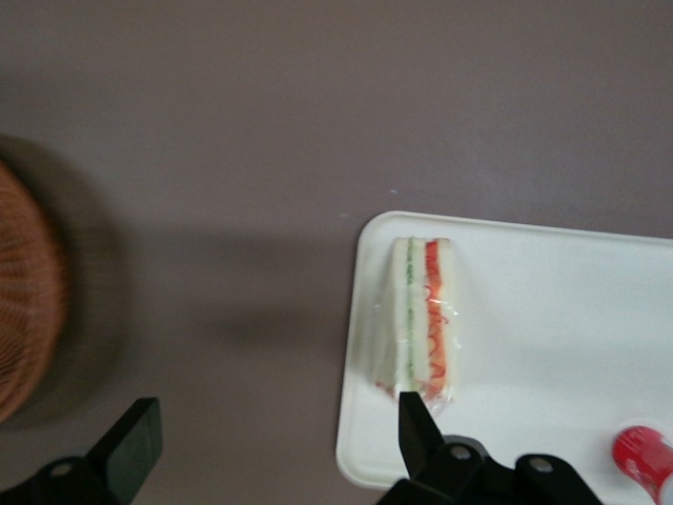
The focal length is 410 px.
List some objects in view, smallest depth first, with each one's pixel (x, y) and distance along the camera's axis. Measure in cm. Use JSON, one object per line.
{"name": "wrapped sandwich", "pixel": [414, 349], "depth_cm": 29.9}
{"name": "red bottle", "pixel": [644, 455], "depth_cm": 35.7}
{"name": "white tray", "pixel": [565, 337], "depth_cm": 37.6}
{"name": "brown wicker basket", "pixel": [33, 281], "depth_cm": 37.7}

